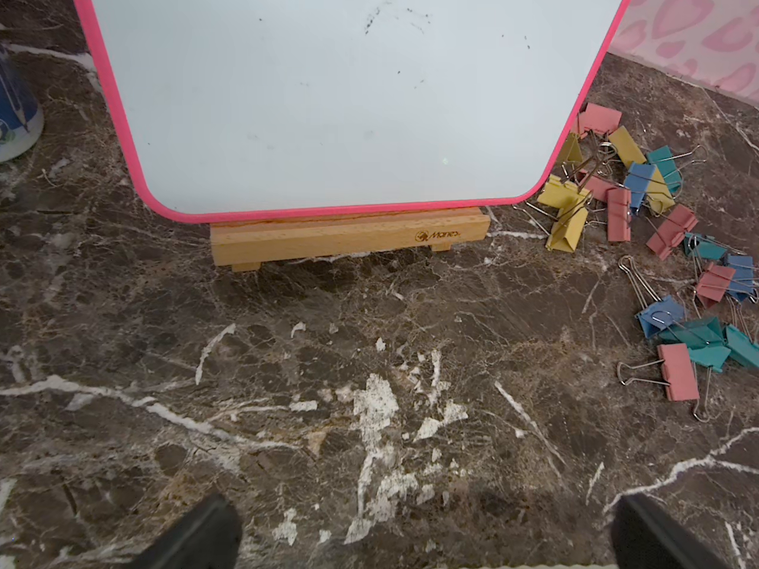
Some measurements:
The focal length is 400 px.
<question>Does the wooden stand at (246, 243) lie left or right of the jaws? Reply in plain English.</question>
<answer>Relative to the end effector, the wooden stand at (246, 243) falls on the left.</answer>
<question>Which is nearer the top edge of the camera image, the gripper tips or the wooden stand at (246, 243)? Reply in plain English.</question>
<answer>The wooden stand at (246, 243) is nearer the top of the camera image than the gripper tips.</answer>
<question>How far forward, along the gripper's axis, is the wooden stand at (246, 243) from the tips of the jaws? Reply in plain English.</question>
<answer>The remaining forward travel before the fingers are even with the wooden stand at (246, 243) is 158 millimetres.</answer>
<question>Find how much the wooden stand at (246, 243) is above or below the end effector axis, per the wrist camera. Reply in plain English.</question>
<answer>In the wrist camera image, the vertical offset of the wooden stand at (246, 243) from the gripper's pointing line is 4 millimetres up.</answer>
